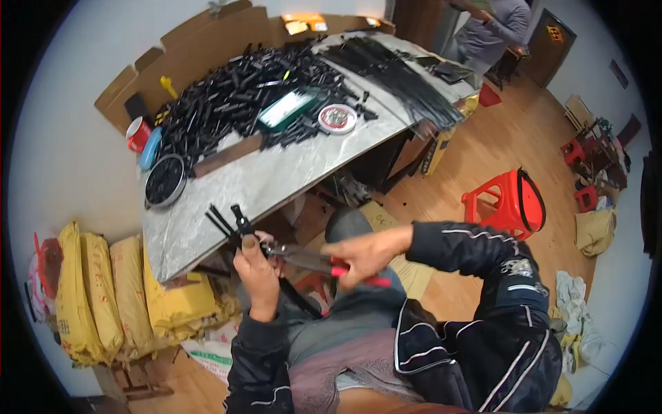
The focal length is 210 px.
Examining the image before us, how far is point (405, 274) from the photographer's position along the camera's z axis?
3.644 feet

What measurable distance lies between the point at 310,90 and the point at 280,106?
4.28 inches

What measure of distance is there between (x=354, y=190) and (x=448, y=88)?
78.9cm

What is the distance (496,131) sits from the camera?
176.3 cm

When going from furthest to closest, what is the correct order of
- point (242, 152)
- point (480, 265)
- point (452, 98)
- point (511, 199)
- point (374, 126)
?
point (511, 199) > point (452, 98) > point (374, 126) > point (242, 152) > point (480, 265)

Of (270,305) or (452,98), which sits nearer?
(270,305)

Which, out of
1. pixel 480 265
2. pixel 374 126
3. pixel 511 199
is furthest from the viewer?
pixel 511 199

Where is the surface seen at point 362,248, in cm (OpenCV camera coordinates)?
(3.9, 6.0, 28.9)

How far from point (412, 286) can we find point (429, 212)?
18.99 inches

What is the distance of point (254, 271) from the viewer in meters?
0.27

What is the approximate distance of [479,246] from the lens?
0.25 metres

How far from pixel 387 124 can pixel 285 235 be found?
2.780 feet

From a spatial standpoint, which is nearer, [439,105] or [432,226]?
[432,226]

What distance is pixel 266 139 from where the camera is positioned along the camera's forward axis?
454 millimetres

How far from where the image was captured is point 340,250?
30.7cm

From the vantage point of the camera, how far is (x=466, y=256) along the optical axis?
0.25 metres

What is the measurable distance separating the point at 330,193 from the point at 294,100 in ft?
2.85

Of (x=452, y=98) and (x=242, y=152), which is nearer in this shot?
(x=242, y=152)

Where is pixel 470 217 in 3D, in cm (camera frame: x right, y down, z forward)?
(87.7, 8.1, 116.4)

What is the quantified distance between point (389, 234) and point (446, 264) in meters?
0.09

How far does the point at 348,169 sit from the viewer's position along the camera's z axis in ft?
3.97

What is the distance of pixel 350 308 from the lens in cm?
47.8

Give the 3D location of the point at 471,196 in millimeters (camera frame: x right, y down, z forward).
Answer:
(940, -59, 1238)
